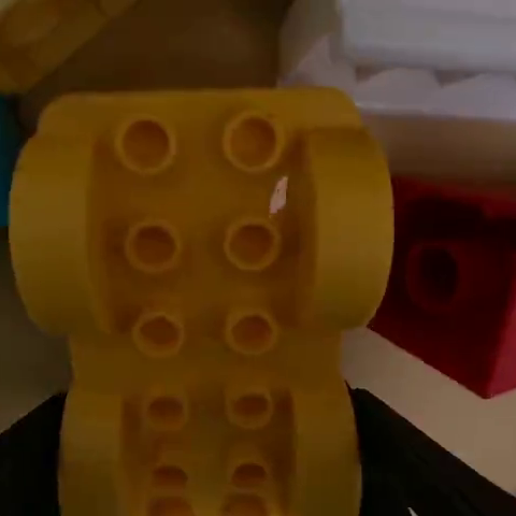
If I tell someone standing where the camera is to look right of the yellow wheeled block near 203,235 to find the red block near 461,306, is that correct advice?
yes

Taking the red block near 461,306 as zero, is the gripper's sideways error toward the camera's left or right?
left

